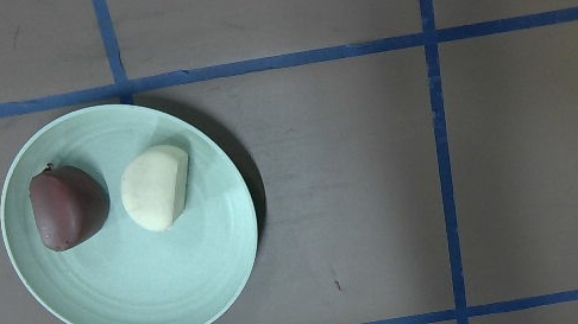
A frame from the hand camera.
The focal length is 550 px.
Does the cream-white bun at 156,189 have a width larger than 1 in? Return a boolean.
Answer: true
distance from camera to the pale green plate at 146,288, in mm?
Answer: 464 mm
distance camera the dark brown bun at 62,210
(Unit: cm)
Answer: 40.9 cm
